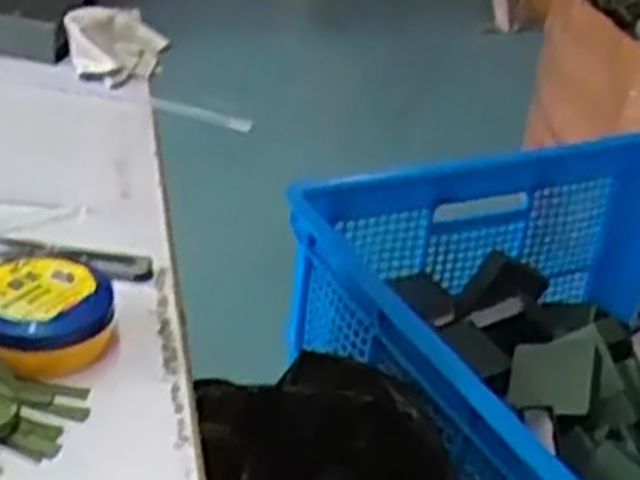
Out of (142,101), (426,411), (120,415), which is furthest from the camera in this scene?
(426,411)

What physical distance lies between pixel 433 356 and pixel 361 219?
0.337 m

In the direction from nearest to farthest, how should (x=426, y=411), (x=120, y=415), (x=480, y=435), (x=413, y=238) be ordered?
(x=120, y=415), (x=480, y=435), (x=426, y=411), (x=413, y=238)

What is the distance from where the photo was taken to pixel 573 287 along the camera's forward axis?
1.449 metres

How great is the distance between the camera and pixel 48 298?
1.746 feet

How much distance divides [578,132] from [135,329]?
5.340 feet

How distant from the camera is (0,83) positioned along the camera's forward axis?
0.834 m

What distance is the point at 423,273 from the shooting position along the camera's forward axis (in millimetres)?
1349

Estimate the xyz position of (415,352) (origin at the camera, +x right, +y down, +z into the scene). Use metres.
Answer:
(0.089, 0.105, 0.995)

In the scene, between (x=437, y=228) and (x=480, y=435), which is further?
(x=437, y=228)

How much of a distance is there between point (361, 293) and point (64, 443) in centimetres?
60.1

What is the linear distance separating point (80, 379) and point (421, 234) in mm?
825

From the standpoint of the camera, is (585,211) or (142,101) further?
(585,211)

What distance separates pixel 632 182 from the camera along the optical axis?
141.1 cm

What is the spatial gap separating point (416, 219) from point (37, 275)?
80.2cm

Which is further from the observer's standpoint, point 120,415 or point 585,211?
point 585,211

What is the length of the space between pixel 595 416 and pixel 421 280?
318 mm

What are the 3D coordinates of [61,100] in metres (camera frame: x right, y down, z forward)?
(-0.201, -0.108, 0.829)

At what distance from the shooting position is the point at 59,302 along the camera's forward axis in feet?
1.750

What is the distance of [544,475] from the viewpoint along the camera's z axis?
843 mm

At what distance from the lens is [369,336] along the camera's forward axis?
3.558ft

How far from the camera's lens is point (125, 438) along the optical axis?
0.498m

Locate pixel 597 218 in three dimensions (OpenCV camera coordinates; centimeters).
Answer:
(36.9, -2.9, 142.2)
